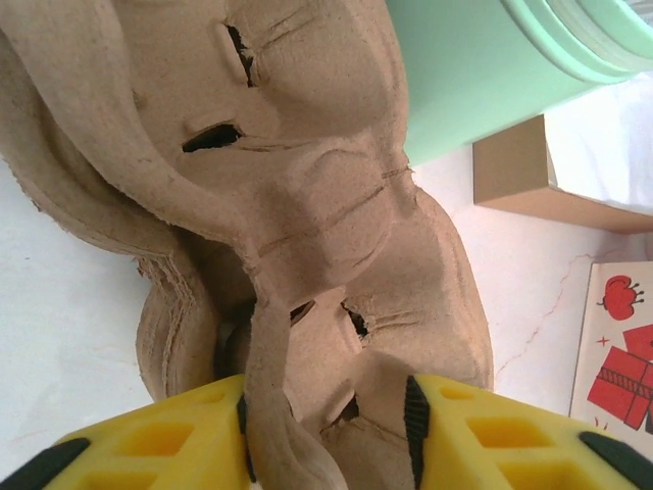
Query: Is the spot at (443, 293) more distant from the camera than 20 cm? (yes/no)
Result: No
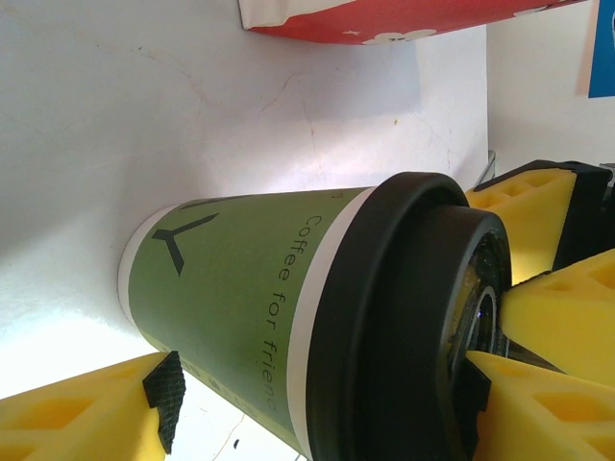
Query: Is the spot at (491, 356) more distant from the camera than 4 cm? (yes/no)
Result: Yes
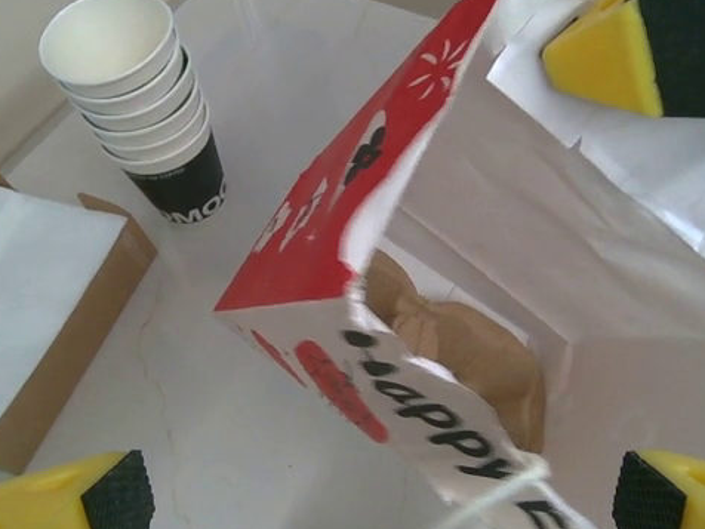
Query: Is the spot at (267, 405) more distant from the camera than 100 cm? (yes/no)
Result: No
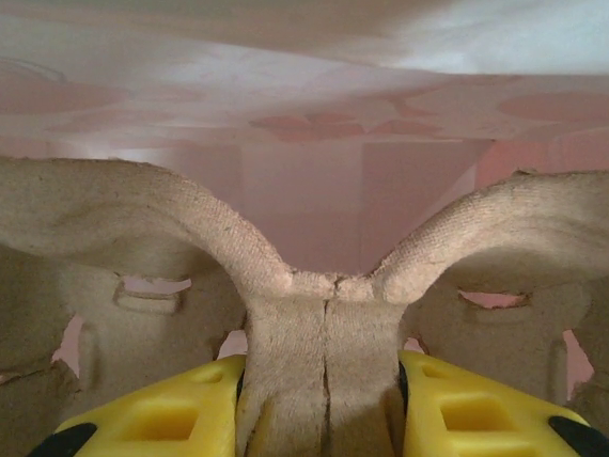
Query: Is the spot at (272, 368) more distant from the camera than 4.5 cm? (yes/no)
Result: Yes
